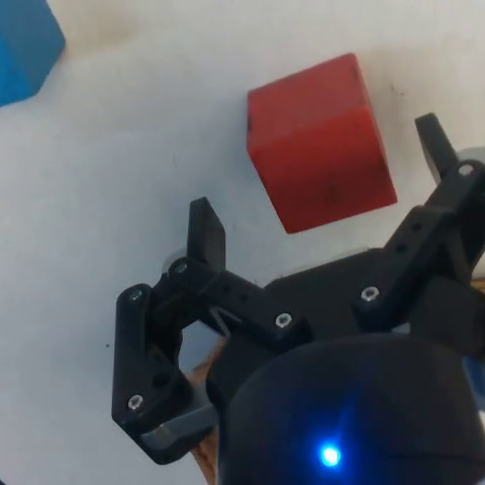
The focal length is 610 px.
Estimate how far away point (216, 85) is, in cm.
27.8
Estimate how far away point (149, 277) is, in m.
0.362
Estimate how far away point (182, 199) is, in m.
0.322
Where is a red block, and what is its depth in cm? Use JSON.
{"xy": [315, 151], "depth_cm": 23.5}
